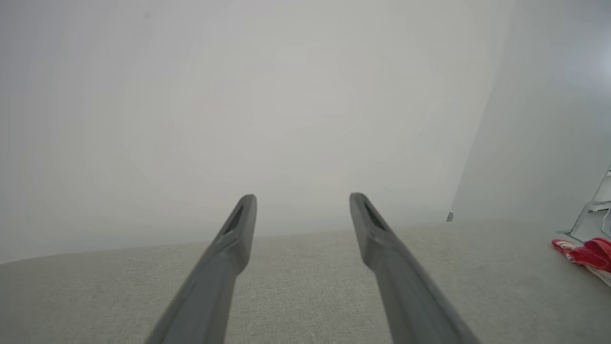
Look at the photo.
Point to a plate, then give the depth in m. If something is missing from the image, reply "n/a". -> n/a
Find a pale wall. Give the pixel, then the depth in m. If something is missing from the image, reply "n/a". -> (286, 96), 0.46 m
